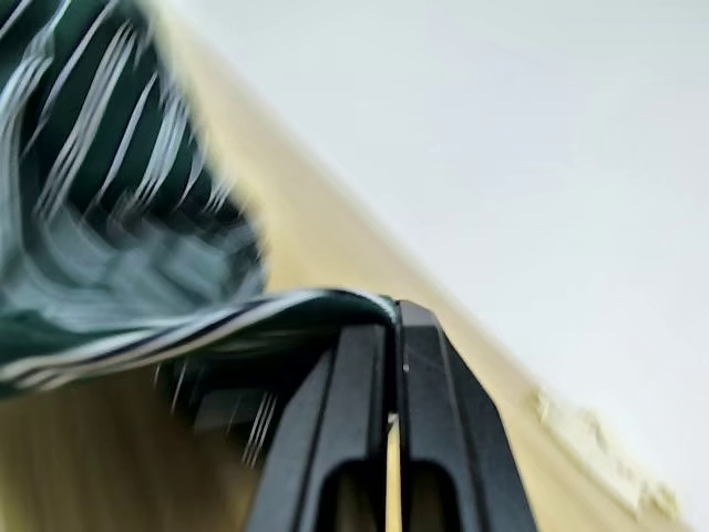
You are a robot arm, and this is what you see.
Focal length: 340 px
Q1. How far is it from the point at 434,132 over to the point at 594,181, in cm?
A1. They're about 30.7 cm apart.

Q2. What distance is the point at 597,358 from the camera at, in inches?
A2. I'd say 23.5 in.

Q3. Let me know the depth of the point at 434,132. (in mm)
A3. It's roughly 690 mm from the lens.

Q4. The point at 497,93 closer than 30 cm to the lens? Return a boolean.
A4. false

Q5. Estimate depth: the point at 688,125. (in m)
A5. Estimated at 0.537 m.

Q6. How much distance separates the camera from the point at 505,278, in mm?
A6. Somewhere near 682 mm.

